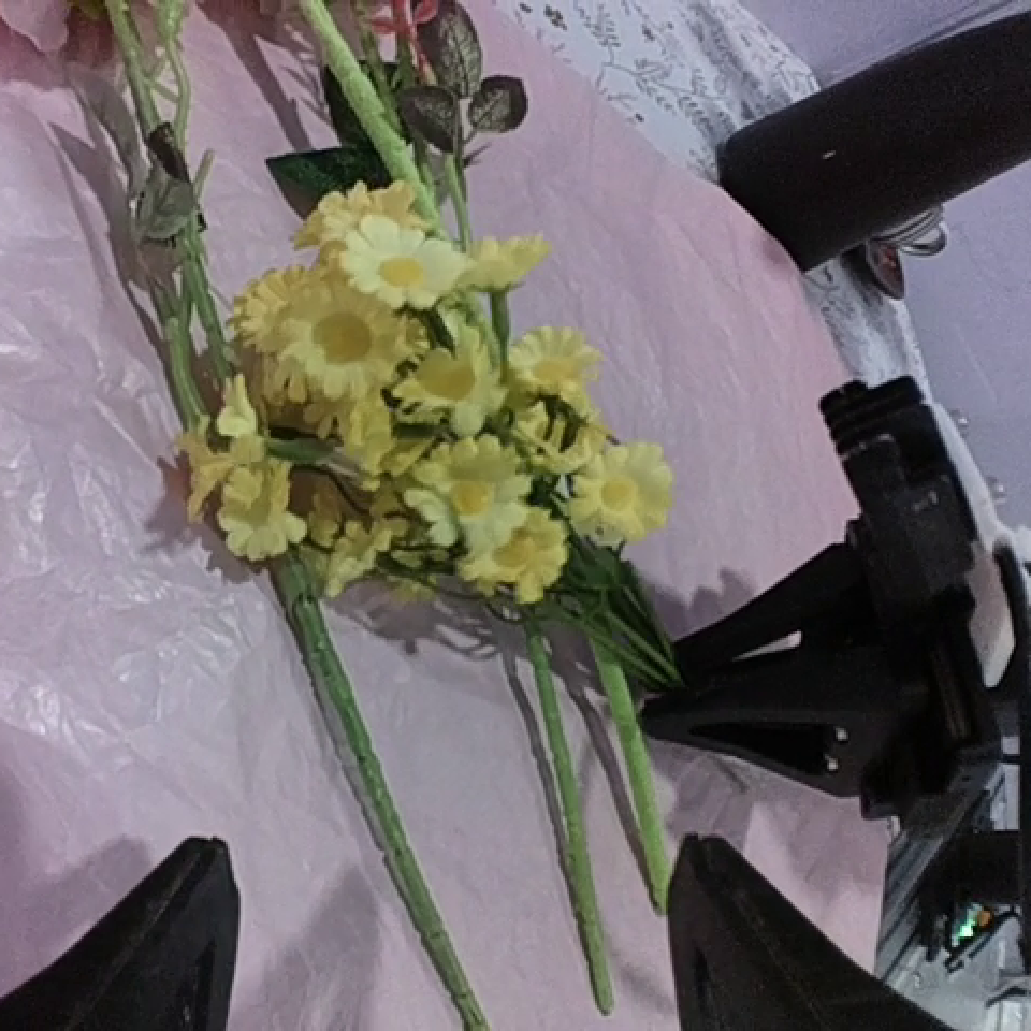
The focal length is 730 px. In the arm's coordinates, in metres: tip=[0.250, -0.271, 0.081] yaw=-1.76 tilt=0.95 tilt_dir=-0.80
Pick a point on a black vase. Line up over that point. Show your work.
Black vase: at (922, 127)
Going straight down, the gripper lands at: (252, 813)
Error right in the picture ≈ 0.268 m
Error up in the picture ≈ 0.293 m
Picture right, in the arm's axes = (cos(yaw), sin(yaw)) = (cos(-1.76), sin(-1.76)) = (-0.188, -0.982)
Picture up, in the arm's axes = (-sin(yaw), cos(yaw)) = (0.982, -0.188)
Move = error right * picture right + error up * picture up = 0.268 * (-0.188, -0.982) + 0.293 * (0.982, -0.188) = (0.237, -0.318) m
New position = tip + move = (0.250, -0.271) + (0.237, -0.318) = (0.487, -0.589) m
Length of the move = sqrt(0.237^2 + (-0.318)^2) = 0.397 m
Lined up to begin with (within 0.02 m)? 0.397 >= 0.02, so no
